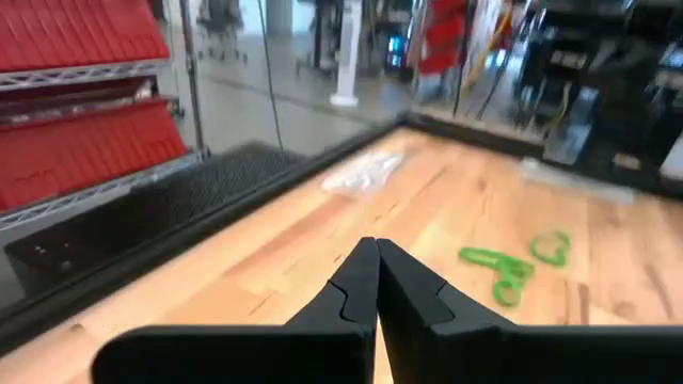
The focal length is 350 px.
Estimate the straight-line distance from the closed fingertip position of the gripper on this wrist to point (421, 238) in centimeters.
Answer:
30.8

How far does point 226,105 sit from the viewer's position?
3.285m

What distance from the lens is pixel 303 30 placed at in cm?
457.1

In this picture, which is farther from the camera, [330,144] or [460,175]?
[330,144]

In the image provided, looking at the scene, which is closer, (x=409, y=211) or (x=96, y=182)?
(x=409, y=211)

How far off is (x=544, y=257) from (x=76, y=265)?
25.37 inches

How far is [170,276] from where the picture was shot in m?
0.317

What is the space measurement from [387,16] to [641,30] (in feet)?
12.582

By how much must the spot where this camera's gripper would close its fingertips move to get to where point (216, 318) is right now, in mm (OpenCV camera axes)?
(-116, 82, 173)

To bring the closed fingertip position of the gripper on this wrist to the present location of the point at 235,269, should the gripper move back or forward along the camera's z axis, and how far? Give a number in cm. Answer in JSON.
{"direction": "forward", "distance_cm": 22.5}

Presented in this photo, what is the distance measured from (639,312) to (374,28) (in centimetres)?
416.2

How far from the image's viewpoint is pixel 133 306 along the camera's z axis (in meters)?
0.285

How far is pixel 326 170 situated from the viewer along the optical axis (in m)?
0.536

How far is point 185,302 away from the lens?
294mm

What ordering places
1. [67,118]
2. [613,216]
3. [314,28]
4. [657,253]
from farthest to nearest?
[314,28], [67,118], [613,216], [657,253]

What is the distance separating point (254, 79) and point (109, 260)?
14.187 feet

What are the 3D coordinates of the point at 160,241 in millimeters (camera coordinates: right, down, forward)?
(-179, 45, 334)

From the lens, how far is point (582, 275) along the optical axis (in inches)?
14.64

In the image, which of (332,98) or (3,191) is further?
(332,98)

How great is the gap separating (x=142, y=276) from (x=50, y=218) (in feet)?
2.851

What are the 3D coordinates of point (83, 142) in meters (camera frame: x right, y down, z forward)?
(-0.771, -0.156, 1.011)

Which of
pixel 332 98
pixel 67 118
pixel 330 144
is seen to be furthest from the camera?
pixel 332 98

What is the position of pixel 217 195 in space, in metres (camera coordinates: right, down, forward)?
(-0.266, 0.001, 0.722)

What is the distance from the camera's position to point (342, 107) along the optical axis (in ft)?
11.685

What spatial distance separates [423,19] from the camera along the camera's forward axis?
3.508 meters

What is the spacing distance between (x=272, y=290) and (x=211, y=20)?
546.9 centimetres

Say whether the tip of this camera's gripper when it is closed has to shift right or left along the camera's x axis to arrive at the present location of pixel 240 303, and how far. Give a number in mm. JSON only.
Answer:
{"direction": "left", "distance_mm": 100}
